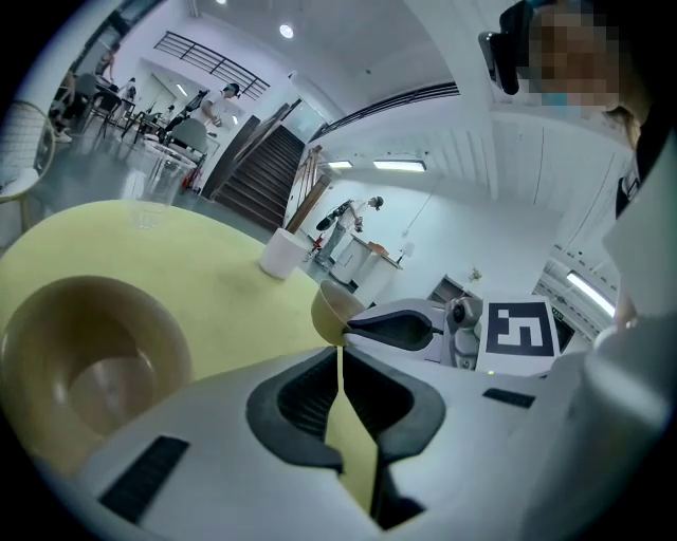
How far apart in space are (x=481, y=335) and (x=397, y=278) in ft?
7.712

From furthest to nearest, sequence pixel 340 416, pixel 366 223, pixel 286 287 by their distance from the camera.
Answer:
pixel 366 223 → pixel 286 287 → pixel 340 416

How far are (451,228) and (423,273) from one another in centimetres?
76.5

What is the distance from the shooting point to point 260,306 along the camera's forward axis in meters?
0.237

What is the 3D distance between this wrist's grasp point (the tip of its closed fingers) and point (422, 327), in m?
0.096

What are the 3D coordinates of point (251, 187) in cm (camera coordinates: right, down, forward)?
(-151.5, -142.4, 242.2)

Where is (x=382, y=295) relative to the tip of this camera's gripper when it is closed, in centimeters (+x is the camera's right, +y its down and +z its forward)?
(66.5, 35.0, 226.7)

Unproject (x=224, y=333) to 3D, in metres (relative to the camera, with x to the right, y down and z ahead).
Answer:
(-0.131, 0.075, 0.156)

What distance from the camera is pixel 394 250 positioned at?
8.310ft

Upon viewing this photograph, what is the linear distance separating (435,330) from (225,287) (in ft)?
0.924

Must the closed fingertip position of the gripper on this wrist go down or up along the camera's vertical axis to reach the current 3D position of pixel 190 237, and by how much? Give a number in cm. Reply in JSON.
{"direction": "up", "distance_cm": 11.4}

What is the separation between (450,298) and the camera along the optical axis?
1.652 m

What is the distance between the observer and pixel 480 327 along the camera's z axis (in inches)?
4.01

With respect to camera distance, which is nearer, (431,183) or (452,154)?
(452,154)

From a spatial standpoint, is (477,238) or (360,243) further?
(360,243)

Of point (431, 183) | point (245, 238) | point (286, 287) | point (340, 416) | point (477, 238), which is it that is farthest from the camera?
point (431, 183)

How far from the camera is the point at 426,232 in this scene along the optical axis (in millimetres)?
2228

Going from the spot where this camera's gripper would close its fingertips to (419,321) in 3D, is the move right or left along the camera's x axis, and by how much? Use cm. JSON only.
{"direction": "right", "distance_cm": 8.1}

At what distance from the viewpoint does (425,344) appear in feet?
0.434

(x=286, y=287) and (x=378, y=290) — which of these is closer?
(x=286, y=287)

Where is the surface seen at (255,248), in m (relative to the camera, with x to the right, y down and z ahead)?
(-0.220, -0.054, 0.398)

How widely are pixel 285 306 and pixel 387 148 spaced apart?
11.297 feet

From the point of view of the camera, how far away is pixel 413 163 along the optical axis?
204.8cm

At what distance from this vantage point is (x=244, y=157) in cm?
244.9

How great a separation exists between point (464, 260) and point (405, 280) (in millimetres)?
843

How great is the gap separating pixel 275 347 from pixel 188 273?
0.535ft

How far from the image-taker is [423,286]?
199.3cm
